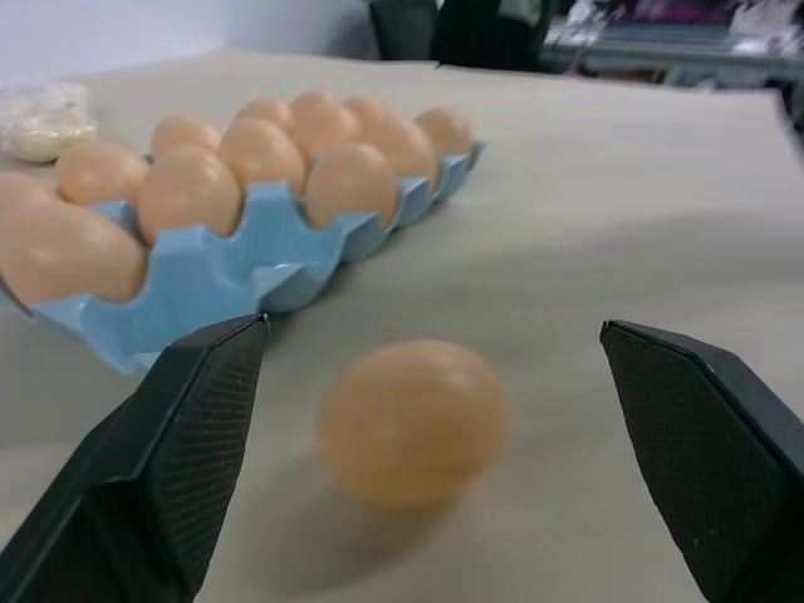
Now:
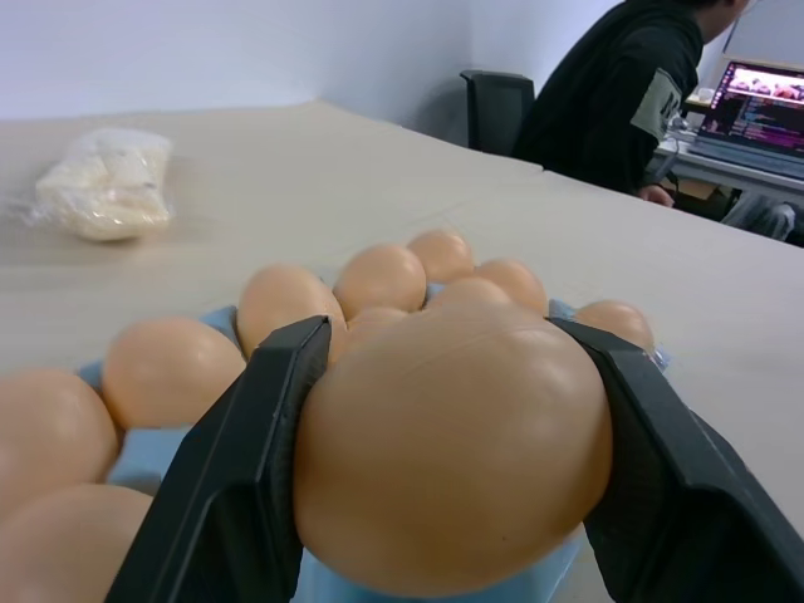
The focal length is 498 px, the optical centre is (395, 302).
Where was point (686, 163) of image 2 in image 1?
[597, 53]
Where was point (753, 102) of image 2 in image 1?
out of view
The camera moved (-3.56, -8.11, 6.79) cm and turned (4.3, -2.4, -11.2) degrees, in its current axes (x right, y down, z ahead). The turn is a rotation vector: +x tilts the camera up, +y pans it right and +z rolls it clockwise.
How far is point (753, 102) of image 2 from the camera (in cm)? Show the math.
Same point in image 1: out of view, so can't triangulate
Depth by eye ≈ 110.2 cm
